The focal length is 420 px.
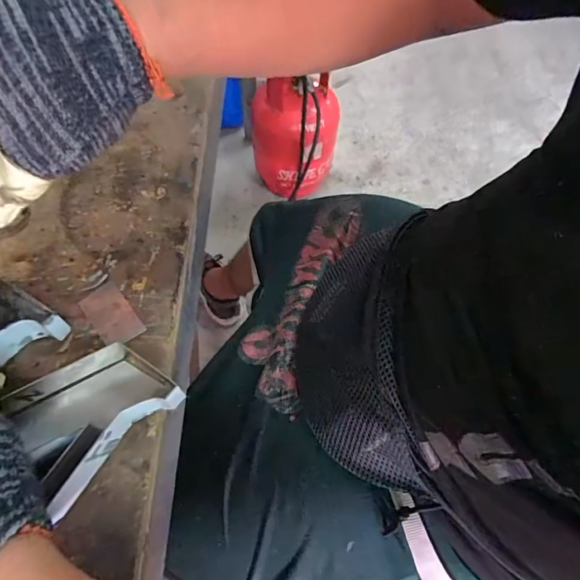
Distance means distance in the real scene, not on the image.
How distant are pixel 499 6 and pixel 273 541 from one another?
1.370 ft

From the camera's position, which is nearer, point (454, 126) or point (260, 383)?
point (260, 383)

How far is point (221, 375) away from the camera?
0.453 metres

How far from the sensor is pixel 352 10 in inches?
9.52

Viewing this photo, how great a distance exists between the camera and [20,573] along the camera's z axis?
0.497ft

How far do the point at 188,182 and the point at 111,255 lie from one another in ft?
0.268

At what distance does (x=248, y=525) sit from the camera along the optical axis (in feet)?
1.145

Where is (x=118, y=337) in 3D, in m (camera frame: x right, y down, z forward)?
(-0.110, 0.030, 0.267)

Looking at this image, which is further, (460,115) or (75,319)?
(460,115)

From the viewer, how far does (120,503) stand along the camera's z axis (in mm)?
225

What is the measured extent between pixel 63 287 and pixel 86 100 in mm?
143

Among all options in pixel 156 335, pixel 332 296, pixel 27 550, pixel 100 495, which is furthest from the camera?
pixel 332 296

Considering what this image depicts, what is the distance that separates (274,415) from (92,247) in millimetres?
220

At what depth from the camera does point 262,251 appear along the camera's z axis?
2.177ft

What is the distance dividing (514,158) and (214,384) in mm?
1421

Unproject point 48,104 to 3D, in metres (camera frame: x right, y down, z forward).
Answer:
(-0.102, -0.079, 0.177)

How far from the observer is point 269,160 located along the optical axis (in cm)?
118.9

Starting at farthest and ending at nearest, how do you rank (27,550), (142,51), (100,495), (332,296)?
(332,296), (100,495), (142,51), (27,550)

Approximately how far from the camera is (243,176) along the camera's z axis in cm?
136.1

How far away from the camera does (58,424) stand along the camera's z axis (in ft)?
0.784

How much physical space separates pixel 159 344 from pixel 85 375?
4.6 centimetres

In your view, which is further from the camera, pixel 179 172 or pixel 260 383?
pixel 260 383

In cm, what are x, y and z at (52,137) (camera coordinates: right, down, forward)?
(-10.4, -6.7, 18.2)
